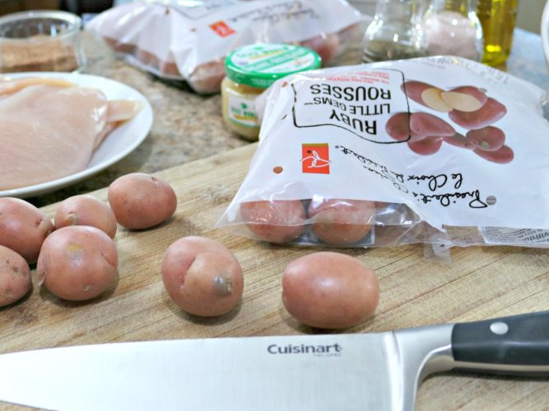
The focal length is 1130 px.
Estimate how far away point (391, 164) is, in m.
0.728
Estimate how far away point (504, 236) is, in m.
0.704
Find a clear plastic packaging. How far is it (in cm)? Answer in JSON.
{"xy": [414, 161], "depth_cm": 73.3}
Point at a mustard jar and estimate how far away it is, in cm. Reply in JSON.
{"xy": [257, 79], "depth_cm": 81.8}
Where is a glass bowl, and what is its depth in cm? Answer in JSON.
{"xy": [34, 42], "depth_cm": 94.5}
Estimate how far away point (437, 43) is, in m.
0.908
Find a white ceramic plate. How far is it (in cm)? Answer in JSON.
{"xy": [96, 165], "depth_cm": 79.4}
